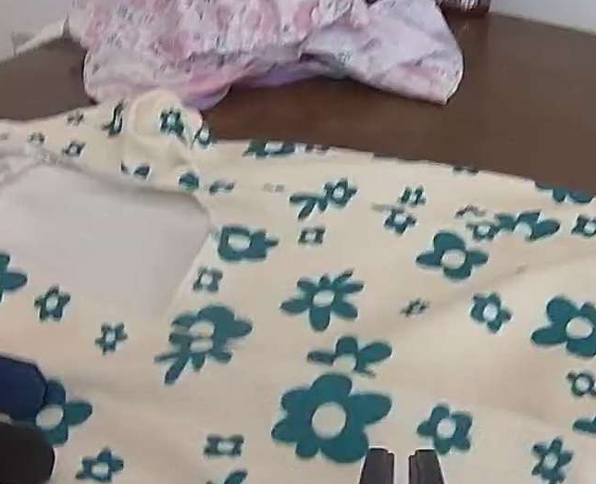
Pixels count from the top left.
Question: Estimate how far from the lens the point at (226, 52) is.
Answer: about 44.5 centimeters

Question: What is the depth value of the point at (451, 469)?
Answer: about 18.2 centimeters

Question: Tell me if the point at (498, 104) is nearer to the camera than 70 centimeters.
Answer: yes

